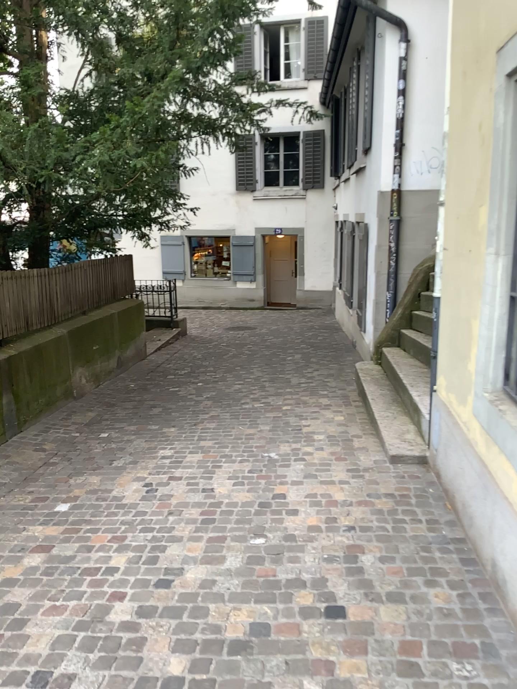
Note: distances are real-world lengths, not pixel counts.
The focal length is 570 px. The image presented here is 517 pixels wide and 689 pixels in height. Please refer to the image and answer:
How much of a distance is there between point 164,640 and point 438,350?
2.22 m

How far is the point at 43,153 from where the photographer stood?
4055mm

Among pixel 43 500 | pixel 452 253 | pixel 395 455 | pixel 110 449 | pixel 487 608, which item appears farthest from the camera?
pixel 110 449

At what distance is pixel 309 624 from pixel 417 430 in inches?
95.4

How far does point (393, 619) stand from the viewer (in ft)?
7.62

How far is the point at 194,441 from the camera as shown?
4.67 metres

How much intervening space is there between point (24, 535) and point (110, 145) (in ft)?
9.05

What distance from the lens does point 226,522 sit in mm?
3262

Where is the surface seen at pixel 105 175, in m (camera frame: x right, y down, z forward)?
(-1.20, -1.28, 4.53)

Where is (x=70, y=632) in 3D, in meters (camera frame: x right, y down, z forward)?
(-0.77, 1.21, 2.35)

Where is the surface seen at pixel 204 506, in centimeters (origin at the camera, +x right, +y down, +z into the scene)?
(-32, 103, 348)

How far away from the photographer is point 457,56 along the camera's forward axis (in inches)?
126

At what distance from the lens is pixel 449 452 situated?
327 cm

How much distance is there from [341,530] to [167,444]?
77.0 inches

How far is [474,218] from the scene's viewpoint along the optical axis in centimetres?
290

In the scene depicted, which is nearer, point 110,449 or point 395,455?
point 395,455

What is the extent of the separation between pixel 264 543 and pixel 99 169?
304 cm

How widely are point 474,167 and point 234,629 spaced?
2432mm

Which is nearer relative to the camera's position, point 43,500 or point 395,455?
point 43,500

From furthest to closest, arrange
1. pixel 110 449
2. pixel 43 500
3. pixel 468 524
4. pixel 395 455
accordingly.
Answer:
1. pixel 110 449
2. pixel 395 455
3. pixel 43 500
4. pixel 468 524

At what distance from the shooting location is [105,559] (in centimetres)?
291

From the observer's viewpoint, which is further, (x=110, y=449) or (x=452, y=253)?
(x=110, y=449)

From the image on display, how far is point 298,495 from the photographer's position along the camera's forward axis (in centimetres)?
355
